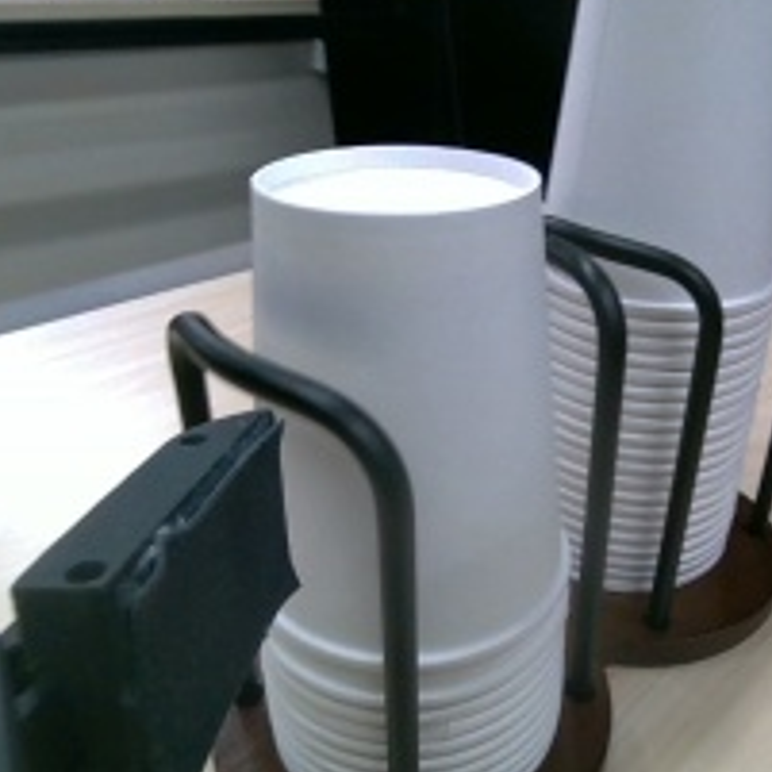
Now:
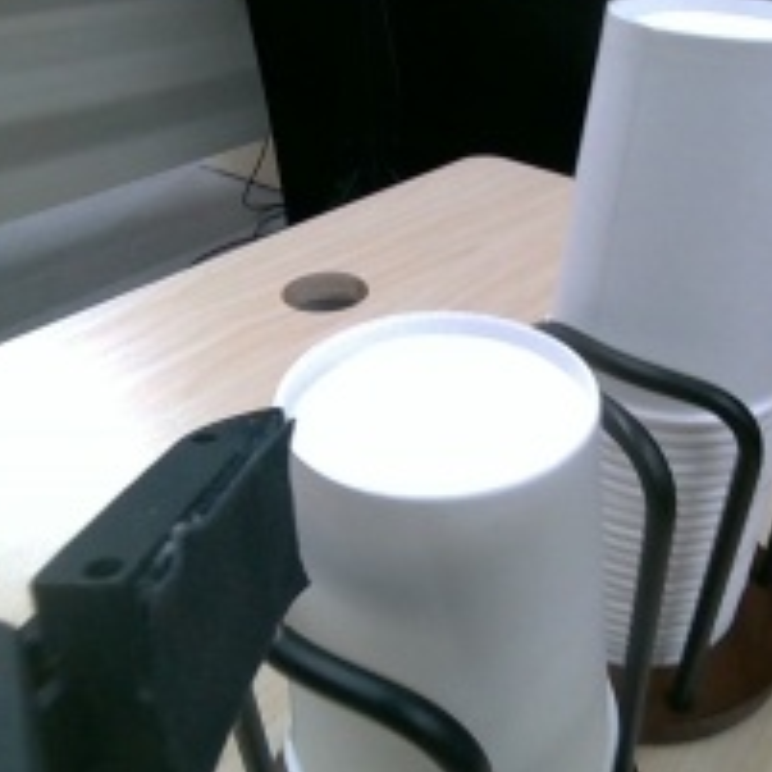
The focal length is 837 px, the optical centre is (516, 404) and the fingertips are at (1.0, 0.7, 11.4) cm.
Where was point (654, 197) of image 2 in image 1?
[627, 88]
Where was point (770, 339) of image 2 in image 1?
[739, 232]
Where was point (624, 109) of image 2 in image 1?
[599, 11]
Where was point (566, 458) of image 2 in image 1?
[498, 204]
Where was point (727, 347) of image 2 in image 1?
[696, 229]
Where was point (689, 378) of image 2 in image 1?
[654, 248]
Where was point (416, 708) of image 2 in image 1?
[357, 420]
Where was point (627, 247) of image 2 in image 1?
[604, 137]
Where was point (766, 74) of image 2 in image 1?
out of view
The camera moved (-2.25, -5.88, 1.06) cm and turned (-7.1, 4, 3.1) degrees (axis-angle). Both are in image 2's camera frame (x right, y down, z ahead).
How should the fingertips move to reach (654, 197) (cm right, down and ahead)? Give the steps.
In image 1: (627, 88)
Lens distortion: small
With the camera's turn undone = (627, 88) rotated by (7.1, -4, -3.1) degrees = (552, -39)
Parallax in y = -39 - 197 = -236 px
Pixels from centre = -39 - 404 = -443 px
Depth = (focal length · move down - pixels from centre · move ahead) / parallax = (837 · (-5.88) - (-443) · 1.06) / (-236) = (-4921.56 - (-469.58)) / (-236) = -4451.98 / (-236) = 18.9 cm
Right of the camera = (x - centre x) · depth / focal length = (654 - 516) · 18.9 / 837 = 3.1 cm
Down from the camera = (y - centre y) · depth / focal length = (197 - 404) · 18.9 / 837 = -4.7 cm
Offset = (right, down, depth) - fingertips = (3.1, -4.7, 18.9) - (1.0, 0.7, 11.4) = (2.1, -5.4, 7.5) cm
If I closed now, would that point be between the fingertips? no
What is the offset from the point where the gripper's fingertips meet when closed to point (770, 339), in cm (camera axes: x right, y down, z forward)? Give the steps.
In image 1: (739, 232)
Lens distortion: small
With the camera's turn undone = (739, 232) rotated by (7.1, -4, -3.1) degrees = (671, 114)
Parallax in y = 114 - 339 = -225 px
Pixels from centre = 114 - 404 = -290 px
Depth = (focal length · move down - pixels from centre · move ahead) / parallax = (837 · (-5.88) - (-290) · 1.06) / (-225) = (-4921.56 - (-307.4)) / (-225) = -4614.16 / (-225) = 20.5 cm
Right of the camera = (x - centre x) · depth / focal length = (770 - 516) · 20.5 / 837 = 6.2 cm
Down from the camera = (y - centre y) · depth / focal length = (339 - 404) · 20.5 / 837 = -1.6 cm
Offset = (right, down, depth) - fingertips = (6.2, -1.6, 20.5) - (1.0, 0.7, 11.4) = (5.2, -2.3, 9.1) cm
If I closed now, would that point be between the fingertips? no
